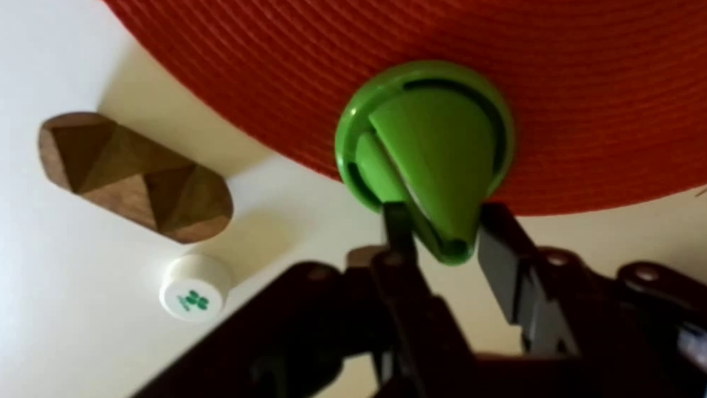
### Please determine whether the red round ribbed mat at x=239, y=1 is closer to the camera than the short white cylinder at x=192, y=282. Yes or no?
yes

### What's the distance between the surface at x=549, y=58 and the red round ribbed mat at x=239, y=1? Answer in centimeters.
11.7 cm

### Need to know how much deeper the surface at x=12, y=392 is than the surface at x=274, y=83. Answer in centimeters.
10.2 cm

### distance from camera to the surface at x=246, y=31? Answer in centimeters.
18.8 cm

### Report the depth value at the surface at x=109, y=122. Answer in centimeters.
20.5 cm

### What depth does the camera see the surface at x=549, y=58 at? Answer in centimeters.
19.6 cm

### Please report the distance between the lens and the surface at x=237, y=137. Answer in centimeters.
21.3 cm

### how far is it the short white cylinder at x=192, y=282 to the surface at x=109, y=122
Answer in centimeters.
7.8 cm

